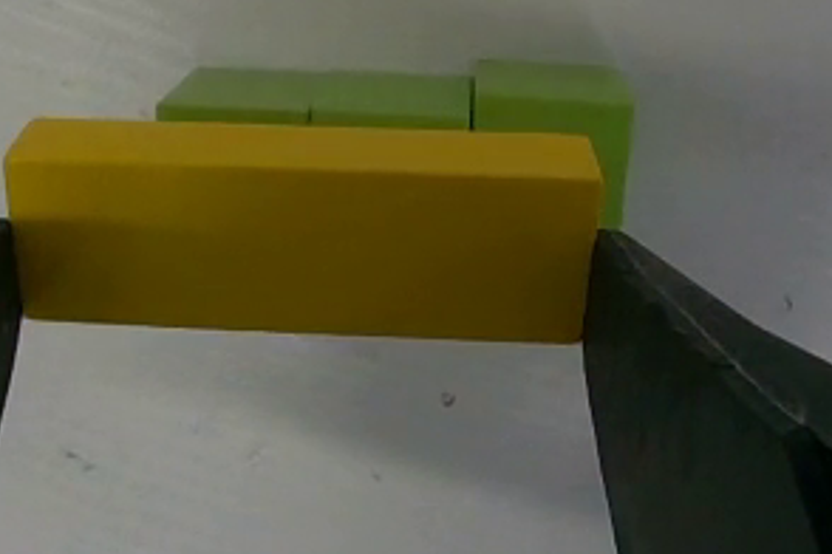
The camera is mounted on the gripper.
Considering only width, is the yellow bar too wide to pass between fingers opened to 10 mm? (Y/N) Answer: Y
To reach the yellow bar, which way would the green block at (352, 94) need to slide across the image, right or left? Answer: left
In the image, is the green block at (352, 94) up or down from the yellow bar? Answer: up
